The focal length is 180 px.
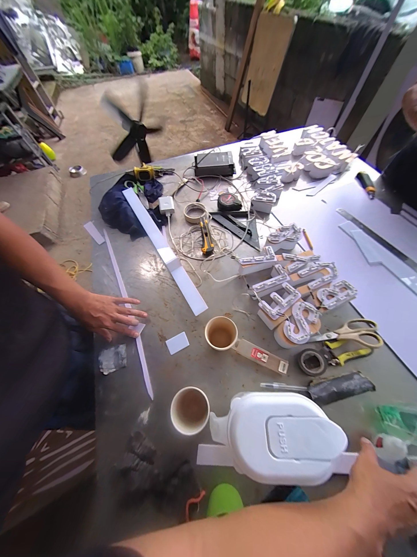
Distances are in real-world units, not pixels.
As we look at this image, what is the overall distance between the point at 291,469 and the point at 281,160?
1003 millimetres

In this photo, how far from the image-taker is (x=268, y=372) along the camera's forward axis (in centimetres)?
43.5

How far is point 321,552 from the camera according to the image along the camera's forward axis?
189 millimetres

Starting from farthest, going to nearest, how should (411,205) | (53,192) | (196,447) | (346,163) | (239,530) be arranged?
(53,192), (346,163), (411,205), (196,447), (239,530)

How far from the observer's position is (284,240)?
58.4cm

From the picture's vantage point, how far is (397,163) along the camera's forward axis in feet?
2.28

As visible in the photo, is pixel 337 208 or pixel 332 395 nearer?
pixel 332 395

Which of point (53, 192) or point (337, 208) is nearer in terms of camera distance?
point (337, 208)

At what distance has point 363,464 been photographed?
0.946ft

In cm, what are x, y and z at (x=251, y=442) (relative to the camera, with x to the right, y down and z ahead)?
(5.7, 21.8, 24.0)

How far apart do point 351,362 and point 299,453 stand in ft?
1.04

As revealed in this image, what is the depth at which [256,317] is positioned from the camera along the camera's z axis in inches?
20.05

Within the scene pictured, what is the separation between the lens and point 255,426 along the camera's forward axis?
9.77 inches

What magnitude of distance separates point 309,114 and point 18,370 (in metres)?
2.78

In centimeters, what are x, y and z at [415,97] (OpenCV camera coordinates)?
(66.5, -57.8, 57.8)

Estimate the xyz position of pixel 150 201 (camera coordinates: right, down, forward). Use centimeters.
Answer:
(-24.0, -31.7, 74.1)

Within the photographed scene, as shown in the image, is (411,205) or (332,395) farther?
(411,205)

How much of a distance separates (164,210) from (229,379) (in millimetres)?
608

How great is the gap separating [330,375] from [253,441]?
29.7 cm

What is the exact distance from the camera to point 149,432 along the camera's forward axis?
1.288ft

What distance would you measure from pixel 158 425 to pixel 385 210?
99.6cm

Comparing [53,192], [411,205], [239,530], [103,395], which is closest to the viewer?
[239,530]

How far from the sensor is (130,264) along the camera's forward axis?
62.9 centimetres
